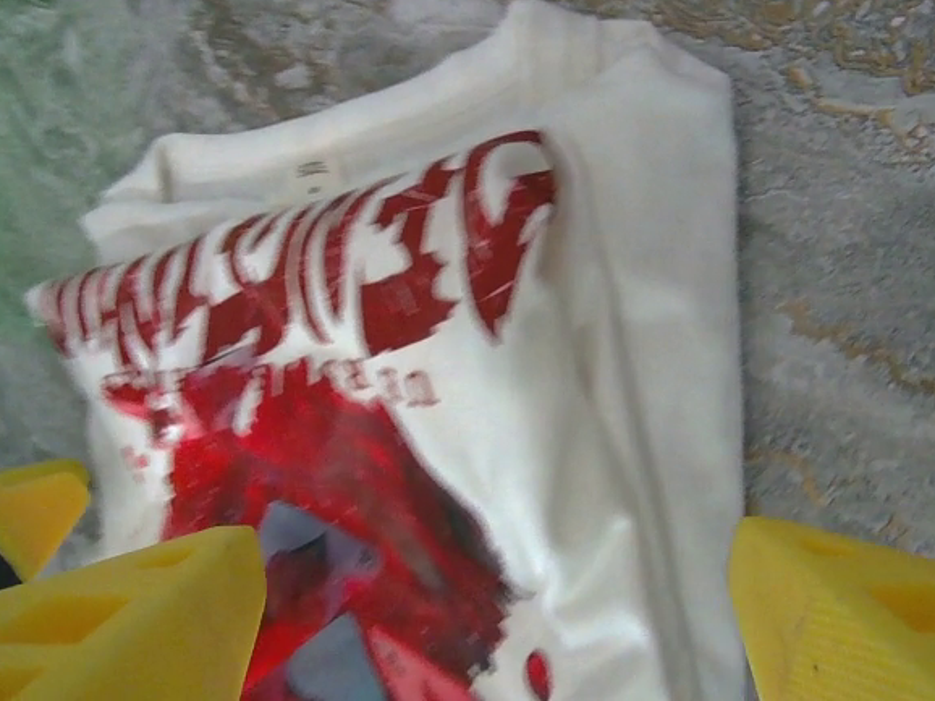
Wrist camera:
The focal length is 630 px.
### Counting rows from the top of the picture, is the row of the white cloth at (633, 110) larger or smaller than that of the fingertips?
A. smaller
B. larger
A.

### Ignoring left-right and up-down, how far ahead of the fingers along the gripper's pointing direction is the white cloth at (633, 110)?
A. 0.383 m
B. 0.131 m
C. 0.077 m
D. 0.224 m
C.

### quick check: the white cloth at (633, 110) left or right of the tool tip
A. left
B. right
B.

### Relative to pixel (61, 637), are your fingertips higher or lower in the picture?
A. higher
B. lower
A.

